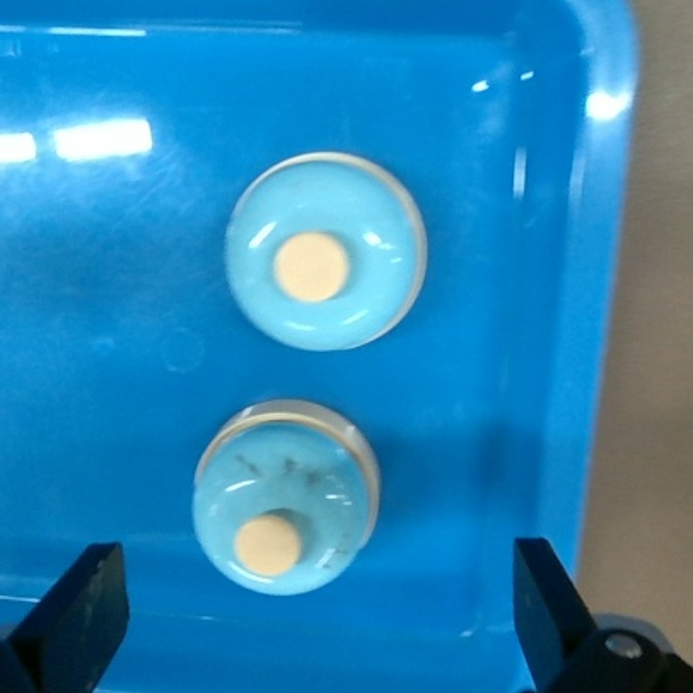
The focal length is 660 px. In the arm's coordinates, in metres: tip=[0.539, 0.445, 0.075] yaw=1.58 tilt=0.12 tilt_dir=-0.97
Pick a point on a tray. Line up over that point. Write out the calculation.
Tray: at (87, 79)
Going straight down, the gripper lands at: (342, 472)
Offset right in the picture ≈ -0.086 m
Offset up in the picture ≈ 0.126 m
Picture right, in the arm's axes = (cos(yaw), sin(yaw)) = (cos(1.58), sin(1.58)) = (-0.009, 1.000)
Picture up, in the arm's axes = (-sin(yaw), cos(yaw)) = (-1.000, -0.009)
Move = offset right · picture right + offset up · picture up = -0.086 · (-0.009, 1.000) + 0.126 · (-1.000, -0.009) = (-0.125, -0.087) m
Goal = tip + move = (0.539, 0.445) + (-0.125, -0.087) = (0.414, 0.358) m
Length of the move = √((-0.125)² + (-0.087)²) = 0.152 m
Lined up already (within 0.02 m)? 0.152 ≥ 0.02, so no
